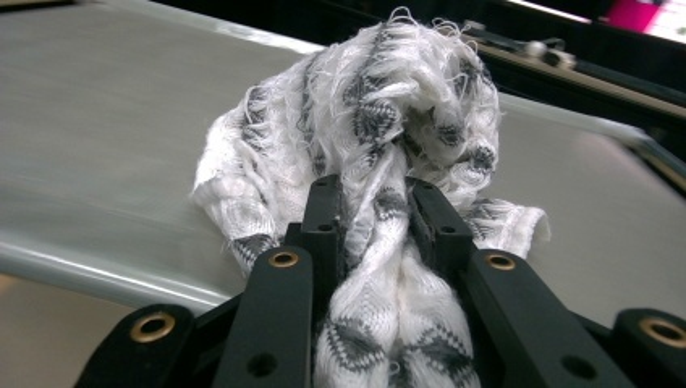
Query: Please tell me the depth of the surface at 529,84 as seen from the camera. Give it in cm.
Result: roughly 116 cm
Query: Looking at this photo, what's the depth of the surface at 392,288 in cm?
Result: roughly 8 cm
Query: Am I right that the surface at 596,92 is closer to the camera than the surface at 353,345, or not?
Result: no
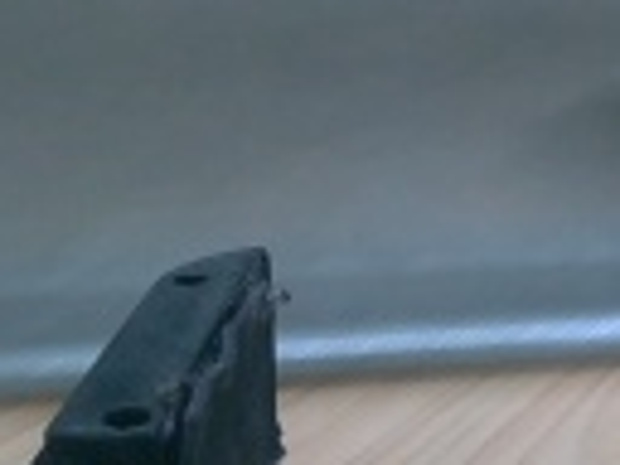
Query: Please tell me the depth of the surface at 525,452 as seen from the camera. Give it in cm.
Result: roughly 20 cm
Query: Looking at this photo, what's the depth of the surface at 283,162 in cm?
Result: roughly 27 cm
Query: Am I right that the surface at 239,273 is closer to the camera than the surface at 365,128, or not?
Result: yes
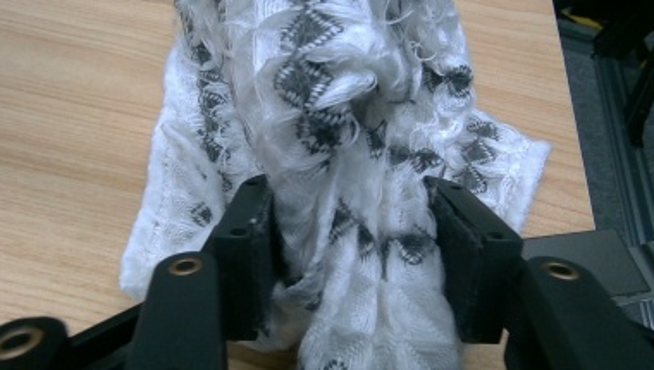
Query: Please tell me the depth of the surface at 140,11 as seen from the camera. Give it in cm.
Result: roughly 15 cm
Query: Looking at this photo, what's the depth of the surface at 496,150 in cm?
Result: roughly 10 cm
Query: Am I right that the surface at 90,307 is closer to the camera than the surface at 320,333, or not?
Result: no
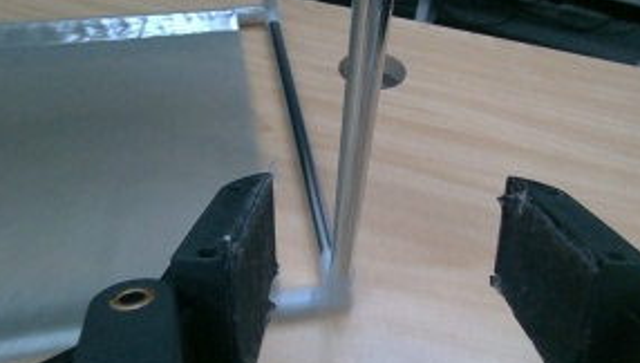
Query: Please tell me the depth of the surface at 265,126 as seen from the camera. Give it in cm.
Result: roughly 31 cm
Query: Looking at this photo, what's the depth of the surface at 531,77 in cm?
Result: roughly 36 cm
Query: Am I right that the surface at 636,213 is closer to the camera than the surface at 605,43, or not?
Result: yes
